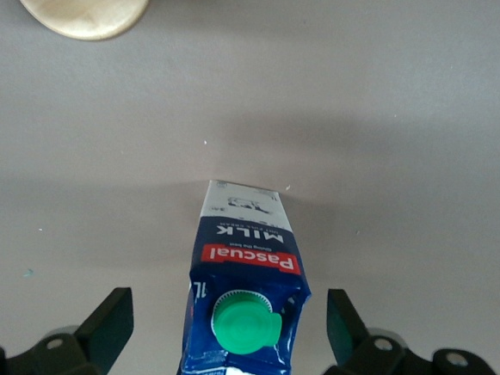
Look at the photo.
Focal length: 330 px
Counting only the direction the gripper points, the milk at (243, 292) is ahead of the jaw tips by 0.012 meters.
